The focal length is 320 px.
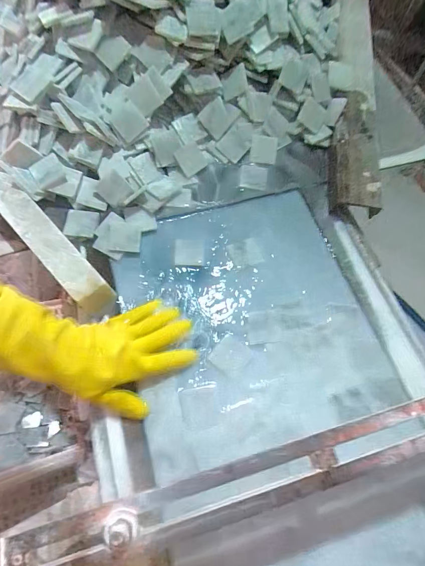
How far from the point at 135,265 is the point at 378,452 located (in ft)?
1.372

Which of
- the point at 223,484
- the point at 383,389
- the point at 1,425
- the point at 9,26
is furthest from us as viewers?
the point at 1,425

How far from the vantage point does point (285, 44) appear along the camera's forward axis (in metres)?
0.514

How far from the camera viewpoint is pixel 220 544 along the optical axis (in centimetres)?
37.5

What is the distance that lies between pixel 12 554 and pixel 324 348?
0.414 metres

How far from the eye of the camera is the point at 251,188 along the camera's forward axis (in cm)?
60.0

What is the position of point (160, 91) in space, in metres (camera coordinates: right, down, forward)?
(-0.087, -0.320, 0.534)

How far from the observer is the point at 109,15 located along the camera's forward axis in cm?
44.9

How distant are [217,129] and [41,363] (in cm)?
49.2

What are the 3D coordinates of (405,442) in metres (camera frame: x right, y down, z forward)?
(0.191, 0.158, 0.317)

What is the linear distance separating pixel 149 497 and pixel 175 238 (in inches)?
15.53

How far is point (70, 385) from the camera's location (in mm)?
389

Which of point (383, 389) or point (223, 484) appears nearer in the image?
point (223, 484)

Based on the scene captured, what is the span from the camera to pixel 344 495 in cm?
39.7

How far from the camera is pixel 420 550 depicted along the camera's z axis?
0.373m

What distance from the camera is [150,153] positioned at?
1.904ft

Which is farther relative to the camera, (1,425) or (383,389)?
(1,425)

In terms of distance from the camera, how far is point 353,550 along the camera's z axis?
37.6cm

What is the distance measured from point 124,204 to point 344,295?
400 mm

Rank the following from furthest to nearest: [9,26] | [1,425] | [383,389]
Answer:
[1,425]
[9,26]
[383,389]

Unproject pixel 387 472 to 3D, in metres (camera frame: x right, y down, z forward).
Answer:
(0.221, 0.240, 0.406)

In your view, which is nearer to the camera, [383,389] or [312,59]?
[383,389]

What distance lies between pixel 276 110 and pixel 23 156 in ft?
1.452
